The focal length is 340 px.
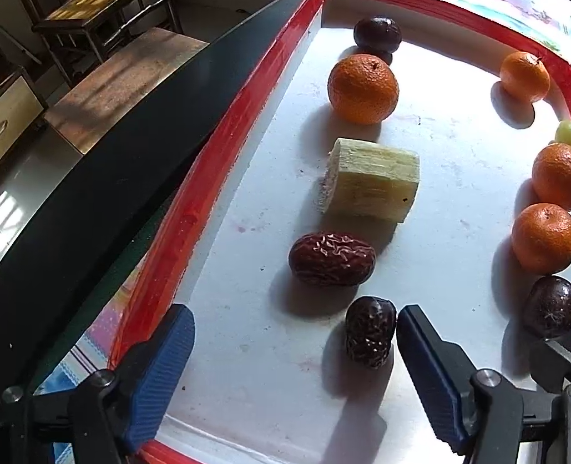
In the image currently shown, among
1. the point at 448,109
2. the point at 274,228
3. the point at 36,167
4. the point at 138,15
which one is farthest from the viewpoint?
the point at 36,167

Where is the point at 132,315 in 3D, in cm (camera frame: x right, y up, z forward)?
(-5.3, -2.9, 10.7)

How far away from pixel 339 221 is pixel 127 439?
118 millimetres

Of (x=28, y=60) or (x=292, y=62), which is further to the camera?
(x=28, y=60)

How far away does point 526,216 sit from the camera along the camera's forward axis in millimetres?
126

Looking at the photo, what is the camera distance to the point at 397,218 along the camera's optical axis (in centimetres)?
13.6

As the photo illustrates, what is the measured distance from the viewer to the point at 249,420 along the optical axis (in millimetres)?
117

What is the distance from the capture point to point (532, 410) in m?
0.060

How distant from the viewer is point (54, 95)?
4.302ft

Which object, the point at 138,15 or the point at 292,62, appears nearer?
the point at 292,62

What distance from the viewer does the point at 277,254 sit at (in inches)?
5.65

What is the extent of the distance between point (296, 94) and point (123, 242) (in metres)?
0.122

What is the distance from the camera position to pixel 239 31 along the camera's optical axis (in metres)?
0.223

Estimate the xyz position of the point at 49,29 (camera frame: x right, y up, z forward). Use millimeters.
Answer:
(-860, 716, 850)

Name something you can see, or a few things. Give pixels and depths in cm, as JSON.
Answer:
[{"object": "red-rimmed white tray", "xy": [210, 176], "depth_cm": 13.7}]

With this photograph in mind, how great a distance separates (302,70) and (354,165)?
0.097m

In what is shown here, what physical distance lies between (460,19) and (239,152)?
0.191 metres

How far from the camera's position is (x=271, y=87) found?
0.544ft
